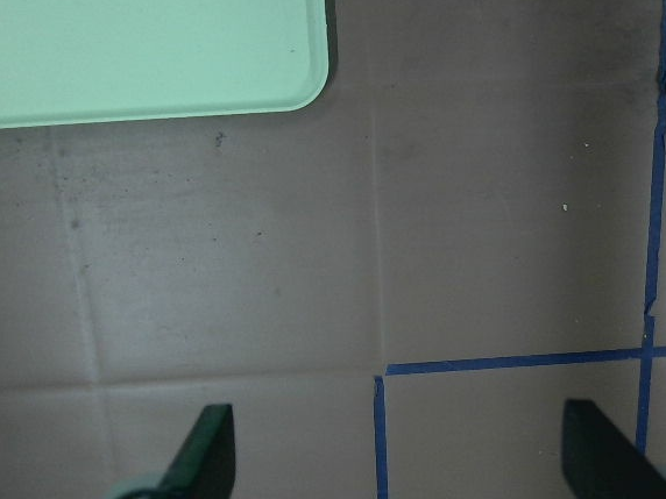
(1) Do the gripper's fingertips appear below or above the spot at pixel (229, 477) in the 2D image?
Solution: Above.
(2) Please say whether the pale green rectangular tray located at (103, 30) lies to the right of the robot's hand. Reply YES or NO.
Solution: NO
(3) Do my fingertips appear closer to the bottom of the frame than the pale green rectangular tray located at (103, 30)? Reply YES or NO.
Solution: YES.
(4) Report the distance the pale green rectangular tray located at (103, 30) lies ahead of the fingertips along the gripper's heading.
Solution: Approximately 0.265 m.
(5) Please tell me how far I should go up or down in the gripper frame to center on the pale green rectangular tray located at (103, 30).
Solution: Up: 0.178 m.
